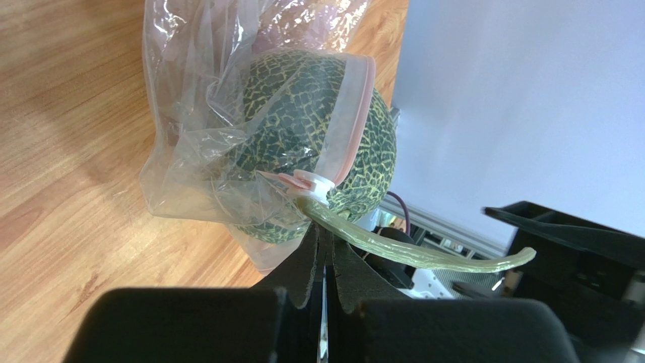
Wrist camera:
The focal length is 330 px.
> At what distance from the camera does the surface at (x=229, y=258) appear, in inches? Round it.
12
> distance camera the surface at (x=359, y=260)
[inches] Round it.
4
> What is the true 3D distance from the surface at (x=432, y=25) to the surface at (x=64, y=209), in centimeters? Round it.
56
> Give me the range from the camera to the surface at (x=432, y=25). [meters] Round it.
0.54
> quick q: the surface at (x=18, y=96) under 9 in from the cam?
Yes.
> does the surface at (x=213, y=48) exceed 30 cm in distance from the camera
No.
